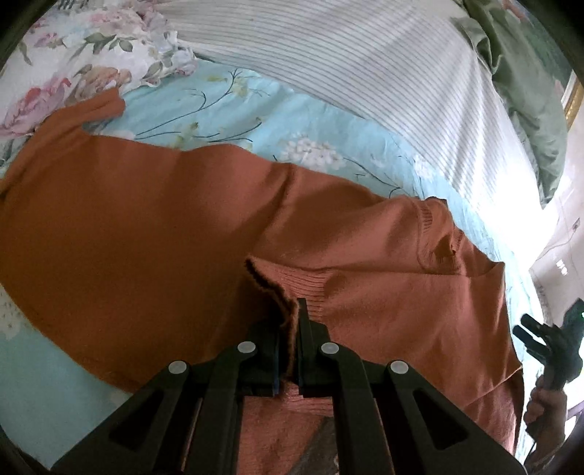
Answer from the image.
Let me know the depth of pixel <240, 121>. Maybe 0.220 m.
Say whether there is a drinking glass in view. No, there is no drinking glass in view.
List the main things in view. Brown garment, patterned bedding, striped white fabric, green fabric, black grippers, part of a hand
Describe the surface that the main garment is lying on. It is lying on light blue fabric with a floral and branch pattern, like bedding.
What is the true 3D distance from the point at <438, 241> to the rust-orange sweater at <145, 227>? About 0.310 m.
